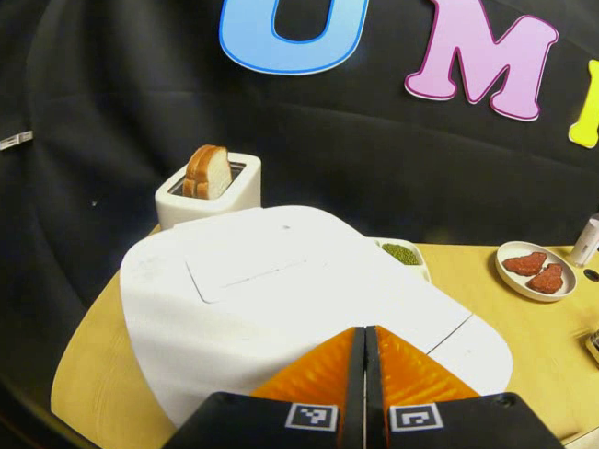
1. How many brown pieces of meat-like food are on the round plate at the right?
Two
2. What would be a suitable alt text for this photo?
A robot gripper's view of a table with a large white appliance, a toaster holding bread and dishes of food against a black curtain.
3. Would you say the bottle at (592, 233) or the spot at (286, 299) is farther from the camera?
The bottle is further away.
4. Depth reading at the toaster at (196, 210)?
344 millimeters, roughly.
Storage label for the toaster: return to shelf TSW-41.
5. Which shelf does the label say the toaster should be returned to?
TSW-41
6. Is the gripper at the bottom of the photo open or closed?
Closed
